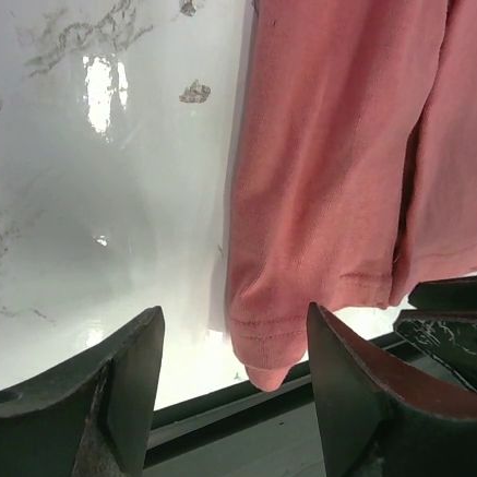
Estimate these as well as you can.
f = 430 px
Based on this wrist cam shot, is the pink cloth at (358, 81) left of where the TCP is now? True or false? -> false
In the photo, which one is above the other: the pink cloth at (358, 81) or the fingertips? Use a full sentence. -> In the photo, the pink cloth at (358, 81) is above the fingertips.
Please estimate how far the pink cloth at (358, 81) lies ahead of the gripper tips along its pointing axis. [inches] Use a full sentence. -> The forward offset of the pink cloth at (358, 81) from the gripper's fingertips along the gripper's pointing direction is 2.9 inches.
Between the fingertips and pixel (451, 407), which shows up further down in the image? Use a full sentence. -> In the image, pixel (451, 407) appears further down.
